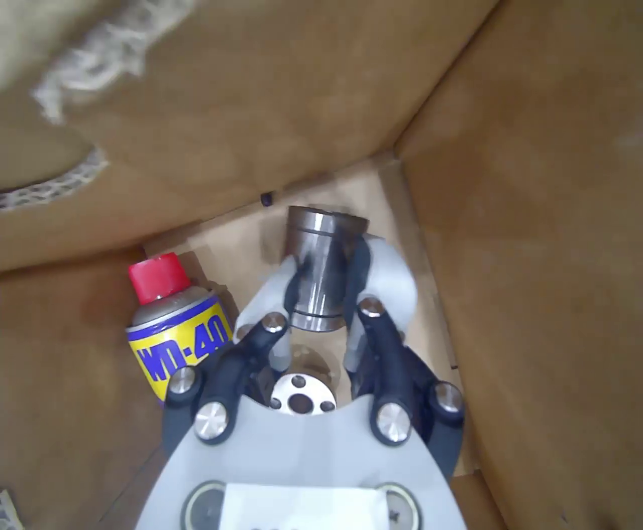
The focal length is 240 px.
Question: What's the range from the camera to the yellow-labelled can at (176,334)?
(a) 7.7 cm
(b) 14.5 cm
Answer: b

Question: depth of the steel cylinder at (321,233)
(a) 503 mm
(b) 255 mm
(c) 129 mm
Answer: c

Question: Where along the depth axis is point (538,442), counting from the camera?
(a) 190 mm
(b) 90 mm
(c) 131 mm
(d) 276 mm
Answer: b

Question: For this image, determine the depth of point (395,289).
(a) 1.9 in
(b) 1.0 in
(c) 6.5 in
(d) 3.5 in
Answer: d

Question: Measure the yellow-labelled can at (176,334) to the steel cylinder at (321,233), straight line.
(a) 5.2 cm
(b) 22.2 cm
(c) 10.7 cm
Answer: c

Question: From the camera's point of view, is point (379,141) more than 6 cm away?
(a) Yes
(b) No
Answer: a

